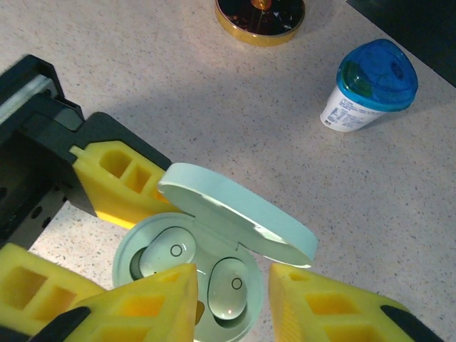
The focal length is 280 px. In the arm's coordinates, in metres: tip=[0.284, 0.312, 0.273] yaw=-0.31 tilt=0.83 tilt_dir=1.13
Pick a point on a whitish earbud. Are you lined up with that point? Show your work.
Whitish earbud: pixel (226, 291)
Going straight down, the gripper lands at: (228, 277)
Error right in the picture ≈ 0.000 m
Error up in the picture ≈ -0.005 m
Picture right, in the arm's axes = (cos(yaw), sin(yaw)) = (cos(-0.31), sin(-0.31)) = (0.952, -0.305)
Picture up, in the arm's axes = (-sin(yaw), cos(yaw)) = (0.305, 0.952)
Move = error right × picture right + error up × picture up = 0.000 × (0.952, -0.305) + (-0.005) × (0.305, 0.952) = (-0.002, -0.005) m
Target = tip + move = (0.284, 0.312) + (-0.002, -0.005) = (0.282, 0.307) m
Length of the move = √((-0.002)² + (-0.005)²) = 0.005 m
Lined up (within 0.02 m)? 0.005 < 0.02, so yes
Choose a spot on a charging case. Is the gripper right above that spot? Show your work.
Charging case: pixel (230, 222)
Going straight down, the gripper lands at: (228, 277)
Error right in the picture ≈ 0.001 m
Error up in the picture ≈ 0.020 m
Picture right, in the arm's axes = (cos(yaw), sin(yaw)) = (cos(-0.31), sin(-0.31)) = (0.952, -0.305)
Picture up, in the arm's axes = (-sin(yaw), cos(yaw)) = (0.305, 0.952)
Move = error right × picture right + error up × picture up = 0.001 × (0.952, -0.305) + 0.020 × (0.305, 0.952) = (0.007, 0.019) m
Target = tip + move = (0.284, 0.312) + (0.007, 0.019) = (0.291, 0.331) m
Length of the move = √(0.007² + 0.019²) = 0.02025 m
Lined up (within 0.02 m)? 0.02025 ≥ 0.02, so no
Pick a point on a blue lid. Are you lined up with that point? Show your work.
Blue lid: pixel (377, 78)
Going straight down, the gripper lands at: (228, 277)
Error right in the picture ≈ 0.204 m
Error up in the picture ≈ 0.229 m
Picture right, in the arm's axes = (cos(yaw), sin(yaw)) = (cos(-0.31), sin(-0.31)) = (0.952, -0.305)
Picture up, in the arm's axes = (-sin(yaw), cos(yaw)) = (0.305, 0.952)
Move = error right × picture right + error up × picture up = 0.204 × (0.952, -0.305) + 0.229 × (0.305, 0.952) = (0.264, 0.156) m
Target = tip + move = (0.284, 0.312) + (0.264, 0.156) = (0.548, 0.468) m
Length of the move = √(0.264² + 0.156²) = 0.307 m
Lined up (within 0.02 m)? 0.307 ≥ 0.02, so no
